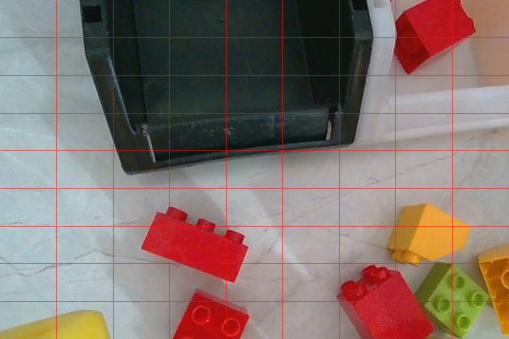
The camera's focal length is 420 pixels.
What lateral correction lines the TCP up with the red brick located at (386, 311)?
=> right by 3.7 cm
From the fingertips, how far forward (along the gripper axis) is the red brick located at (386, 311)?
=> approximately 10.0 cm
